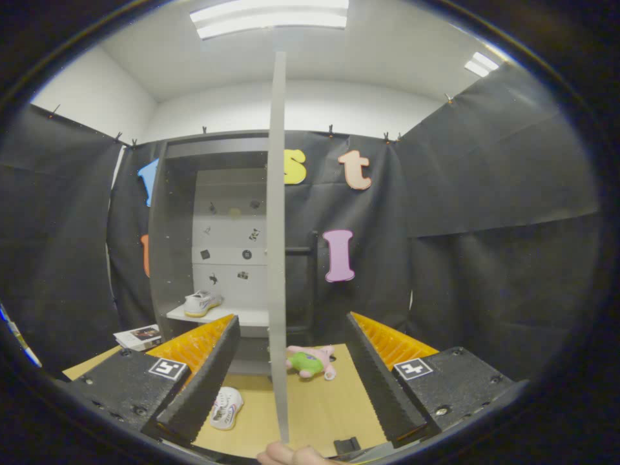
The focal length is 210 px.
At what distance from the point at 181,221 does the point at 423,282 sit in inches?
47.36

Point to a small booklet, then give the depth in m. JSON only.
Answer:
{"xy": [137, 336], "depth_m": 0.531}

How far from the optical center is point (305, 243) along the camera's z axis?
1085 millimetres

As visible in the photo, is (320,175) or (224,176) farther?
(320,175)

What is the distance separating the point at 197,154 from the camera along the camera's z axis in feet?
1.670

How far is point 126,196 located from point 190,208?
0.650 meters

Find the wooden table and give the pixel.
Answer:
(314, 413)

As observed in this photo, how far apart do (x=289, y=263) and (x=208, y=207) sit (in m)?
0.527

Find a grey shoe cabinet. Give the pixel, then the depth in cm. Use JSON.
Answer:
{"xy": [172, 245], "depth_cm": 58.9}

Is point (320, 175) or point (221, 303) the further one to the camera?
point (320, 175)

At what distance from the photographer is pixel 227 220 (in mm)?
776

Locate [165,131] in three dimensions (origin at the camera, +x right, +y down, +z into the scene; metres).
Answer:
(-1.195, -1.008, 1.236)

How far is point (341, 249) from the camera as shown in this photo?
3.603ft

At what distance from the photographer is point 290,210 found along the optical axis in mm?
1094

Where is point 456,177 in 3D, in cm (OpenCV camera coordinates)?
(67.6, -28.1, 73.2)

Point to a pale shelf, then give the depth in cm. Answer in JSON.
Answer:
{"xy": [243, 316], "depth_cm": 58.5}

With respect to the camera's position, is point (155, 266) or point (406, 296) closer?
point (155, 266)

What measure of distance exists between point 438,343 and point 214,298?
3.616ft

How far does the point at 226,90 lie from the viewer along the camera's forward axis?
53.88 inches

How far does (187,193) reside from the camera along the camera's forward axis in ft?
2.281

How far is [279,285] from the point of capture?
0.170 m
